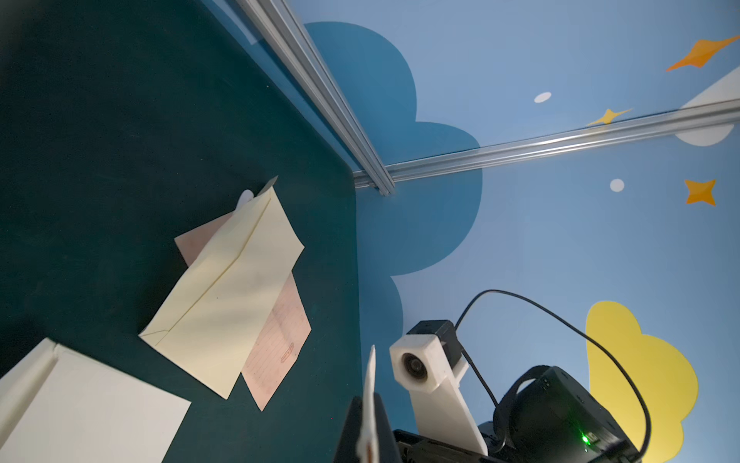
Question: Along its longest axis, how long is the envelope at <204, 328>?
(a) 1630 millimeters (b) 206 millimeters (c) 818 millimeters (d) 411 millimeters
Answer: b

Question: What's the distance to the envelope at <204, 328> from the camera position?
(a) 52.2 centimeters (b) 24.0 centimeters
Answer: b

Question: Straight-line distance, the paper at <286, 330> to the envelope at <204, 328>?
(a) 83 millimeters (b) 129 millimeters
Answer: b

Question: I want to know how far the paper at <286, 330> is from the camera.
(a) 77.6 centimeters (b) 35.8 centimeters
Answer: b

